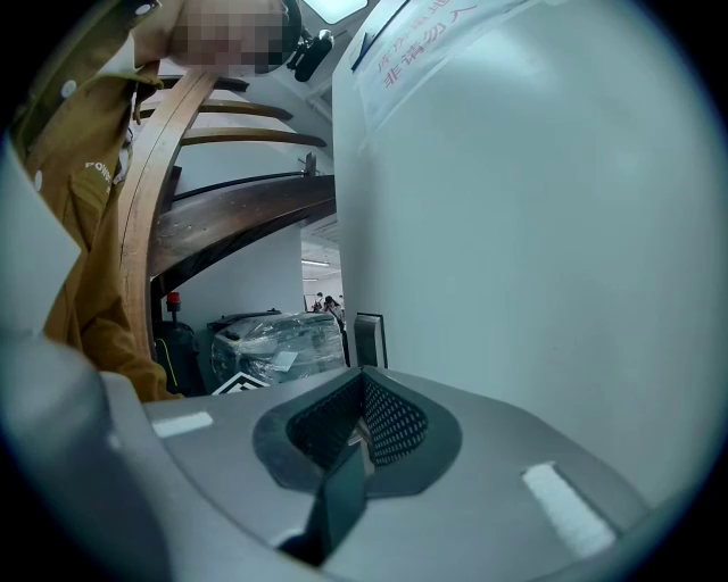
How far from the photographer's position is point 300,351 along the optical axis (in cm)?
79.8

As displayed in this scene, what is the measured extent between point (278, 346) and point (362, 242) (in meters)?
0.712

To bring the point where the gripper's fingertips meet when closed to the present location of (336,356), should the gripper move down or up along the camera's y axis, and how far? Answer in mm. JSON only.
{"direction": "down", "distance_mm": 366}

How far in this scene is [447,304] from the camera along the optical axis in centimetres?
14.0

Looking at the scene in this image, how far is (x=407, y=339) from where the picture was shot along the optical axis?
182 mm

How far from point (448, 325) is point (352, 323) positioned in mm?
175

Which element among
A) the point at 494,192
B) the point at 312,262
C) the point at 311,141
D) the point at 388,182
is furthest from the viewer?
the point at 312,262

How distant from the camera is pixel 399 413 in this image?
0.233 ft

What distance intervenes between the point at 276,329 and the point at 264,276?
1.513 meters

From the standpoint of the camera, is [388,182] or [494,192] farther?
[388,182]

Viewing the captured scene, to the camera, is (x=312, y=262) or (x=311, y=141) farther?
(x=312, y=262)

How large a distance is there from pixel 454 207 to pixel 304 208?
105.0cm

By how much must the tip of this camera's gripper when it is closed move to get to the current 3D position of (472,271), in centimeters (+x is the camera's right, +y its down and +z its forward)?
(9.0, -6.6, 1.3)

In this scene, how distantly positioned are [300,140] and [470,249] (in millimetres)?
1275

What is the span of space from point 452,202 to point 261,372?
89.9 centimetres

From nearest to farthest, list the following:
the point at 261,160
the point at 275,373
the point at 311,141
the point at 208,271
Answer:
1. the point at 275,373
2. the point at 311,141
3. the point at 208,271
4. the point at 261,160

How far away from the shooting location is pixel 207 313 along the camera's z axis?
137.8cm

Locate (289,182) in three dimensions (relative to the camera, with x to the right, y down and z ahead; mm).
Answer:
(-437, -616, 857)

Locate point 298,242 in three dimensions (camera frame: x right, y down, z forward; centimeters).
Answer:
(-102.4, -70.9, 250.5)

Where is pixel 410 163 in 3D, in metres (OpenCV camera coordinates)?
(0.049, -0.137, 0.160)

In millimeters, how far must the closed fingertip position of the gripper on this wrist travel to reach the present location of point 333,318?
1040

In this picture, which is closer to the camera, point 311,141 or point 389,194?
point 389,194

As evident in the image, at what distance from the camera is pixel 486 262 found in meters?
0.110

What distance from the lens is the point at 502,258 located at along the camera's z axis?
0.327 feet

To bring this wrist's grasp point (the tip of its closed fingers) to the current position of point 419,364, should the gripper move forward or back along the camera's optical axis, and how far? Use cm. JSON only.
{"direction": "forward", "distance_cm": 6.3}

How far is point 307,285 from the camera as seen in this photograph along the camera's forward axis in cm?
405.8

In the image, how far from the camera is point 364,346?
247mm
